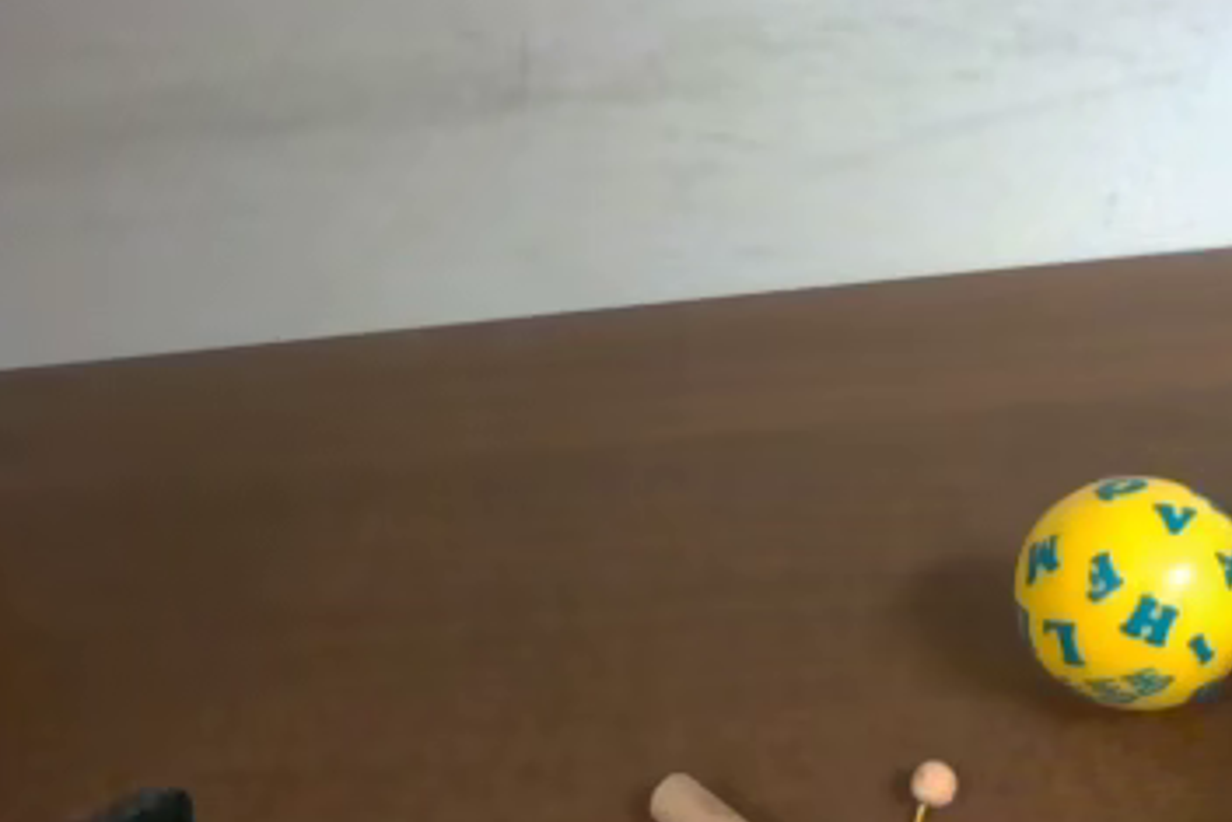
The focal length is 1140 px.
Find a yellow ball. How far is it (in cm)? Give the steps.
Position in the image: (1132, 582)
Endpoints: (1137, 477), (1137, 708)
Apparent size = 708 − 477 = 231 px
Actual size ≈ 6.6 cm
Distance = focal length × actual size ÷ apparent size = 1140 × 6.6 ÷ 231 = 32.6 cm
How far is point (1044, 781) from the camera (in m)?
0.32
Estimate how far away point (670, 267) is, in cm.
64.2
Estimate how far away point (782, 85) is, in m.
0.59
